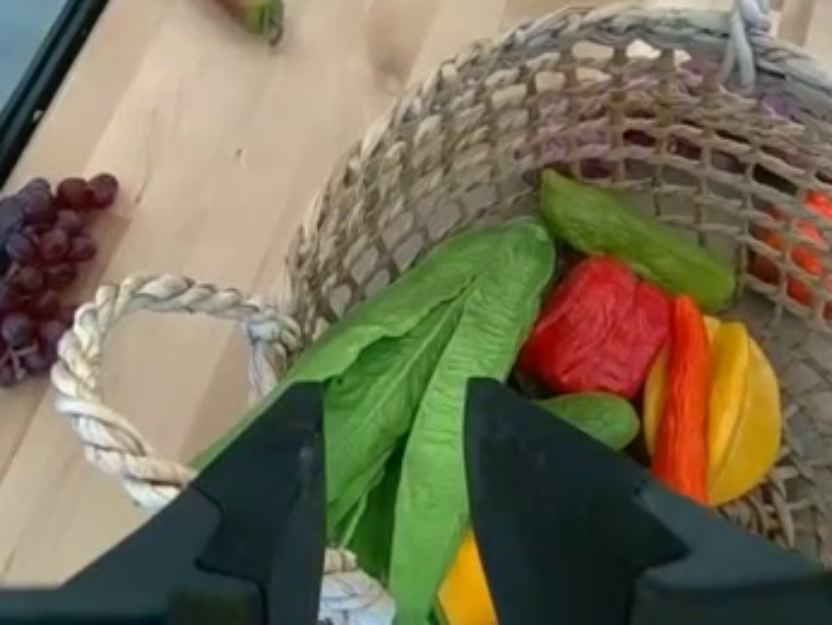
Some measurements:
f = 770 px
Operator: Is the basket located at (686, 111) leftwards compared to the claw? Return a boolean.
Robot: false
Operator: What forward distance along the gripper's axis separates the fingertips from the basket located at (686, 111), in centimeters?
Robot: roughly 27.3 cm
